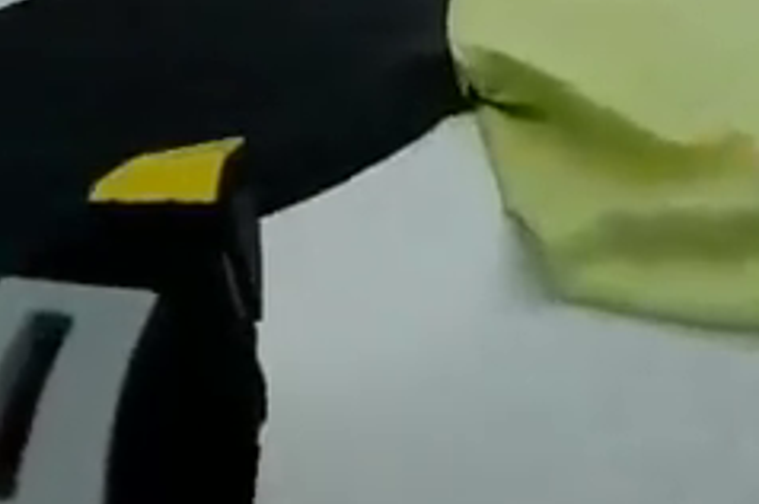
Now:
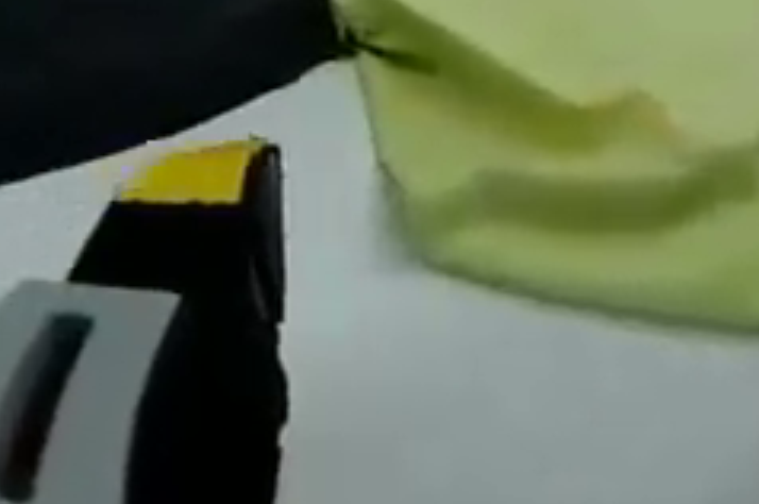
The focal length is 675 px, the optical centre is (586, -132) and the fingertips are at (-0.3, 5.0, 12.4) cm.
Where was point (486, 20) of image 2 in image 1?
[587, 68]
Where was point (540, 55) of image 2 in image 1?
[638, 99]
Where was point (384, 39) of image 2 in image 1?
[503, 94]
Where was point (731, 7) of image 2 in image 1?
out of view
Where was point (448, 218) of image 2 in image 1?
[575, 258]
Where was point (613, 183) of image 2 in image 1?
[714, 215]
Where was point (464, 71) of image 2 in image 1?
[572, 117]
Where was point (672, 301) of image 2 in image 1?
out of view
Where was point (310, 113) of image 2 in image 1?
[440, 165]
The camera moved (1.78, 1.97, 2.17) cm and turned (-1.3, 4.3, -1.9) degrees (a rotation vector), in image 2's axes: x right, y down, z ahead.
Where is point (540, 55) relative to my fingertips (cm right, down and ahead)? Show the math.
Same point in image 1: (638, 99)
Lens distortion: too large to triangulate
Estimated depth ≈ 23.9 cm
Right of the camera ≈ -1.7 cm
Down from the camera ≈ 6.8 cm
From the fingertips = (right, down, depth) - fingertips = (-1.7, 6.8, 23.9) - (-0.3, 5.0, 12.4) = (-1.4, 1.8, 11.5) cm
Is that point where the fingertips would close? no
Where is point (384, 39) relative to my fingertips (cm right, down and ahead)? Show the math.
Same point in image 1: (503, 94)
Lens distortion: too large to triangulate
Estimated depth ≈ 23.0 cm
Right of the camera ≈ -7.3 cm
Down from the camera ≈ 6.2 cm
From the fingertips = (right, down, depth) - fingertips = (-7.3, 6.2, 23.0) - (-0.3, 5.0, 12.4) = (-7.0, 1.2, 10.6) cm
Is that point where the fingertips would close? no
